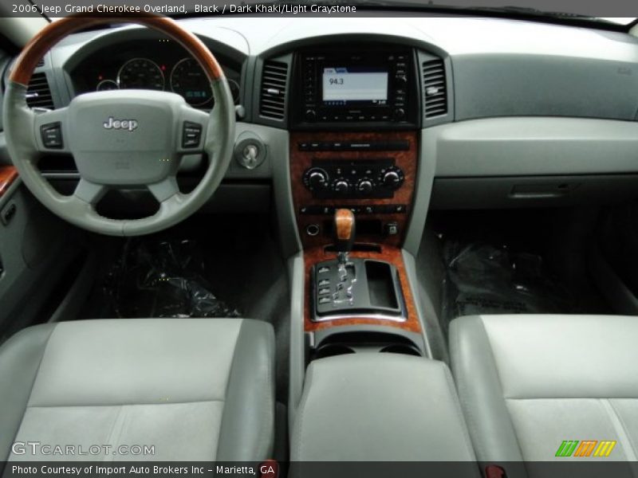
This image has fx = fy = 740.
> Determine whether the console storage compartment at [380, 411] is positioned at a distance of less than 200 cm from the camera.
yes
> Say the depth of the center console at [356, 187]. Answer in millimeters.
1530 mm
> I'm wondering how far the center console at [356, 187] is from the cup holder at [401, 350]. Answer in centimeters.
36.4 cm
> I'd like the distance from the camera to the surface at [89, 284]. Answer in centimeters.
183.2 cm
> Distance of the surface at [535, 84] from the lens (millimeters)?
1517 mm
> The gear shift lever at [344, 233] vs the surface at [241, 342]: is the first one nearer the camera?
no
